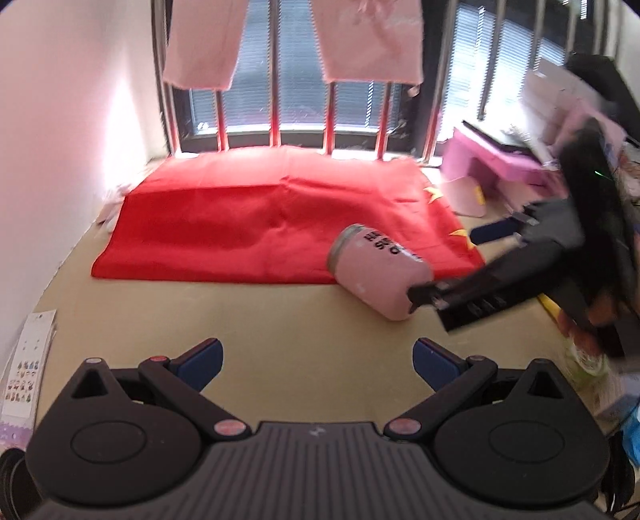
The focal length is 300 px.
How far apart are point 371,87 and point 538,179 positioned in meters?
0.462

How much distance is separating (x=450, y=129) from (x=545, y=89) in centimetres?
30.8

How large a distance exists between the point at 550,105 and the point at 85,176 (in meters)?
1.038

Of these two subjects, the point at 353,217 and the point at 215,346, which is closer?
the point at 215,346

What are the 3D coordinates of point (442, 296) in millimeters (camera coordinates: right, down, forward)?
(79, 19, 180)

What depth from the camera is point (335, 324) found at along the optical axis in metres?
0.360

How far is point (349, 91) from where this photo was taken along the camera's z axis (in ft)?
2.139

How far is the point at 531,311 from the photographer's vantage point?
375 millimetres

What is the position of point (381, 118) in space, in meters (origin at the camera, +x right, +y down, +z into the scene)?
(0.151, -0.364, 0.658)

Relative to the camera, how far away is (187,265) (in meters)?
0.417

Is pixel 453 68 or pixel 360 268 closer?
pixel 360 268

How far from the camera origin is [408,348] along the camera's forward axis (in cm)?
33.4

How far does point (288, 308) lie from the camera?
37.6 centimetres

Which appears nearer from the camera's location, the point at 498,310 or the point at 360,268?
the point at 498,310

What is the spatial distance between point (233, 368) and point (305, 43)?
2.162ft

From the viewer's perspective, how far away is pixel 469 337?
34.6 cm

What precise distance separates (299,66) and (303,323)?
58.2 cm

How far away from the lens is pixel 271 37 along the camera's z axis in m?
0.503

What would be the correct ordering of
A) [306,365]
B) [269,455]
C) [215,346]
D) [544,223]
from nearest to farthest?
1. [269,455]
2. [215,346]
3. [544,223]
4. [306,365]

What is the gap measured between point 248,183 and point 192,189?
0.106 meters

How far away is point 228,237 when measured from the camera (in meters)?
0.460

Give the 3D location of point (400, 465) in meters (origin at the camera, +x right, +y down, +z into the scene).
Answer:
(0.015, 0.038, 0.046)

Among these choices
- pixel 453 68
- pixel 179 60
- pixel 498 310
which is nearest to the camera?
pixel 498 310
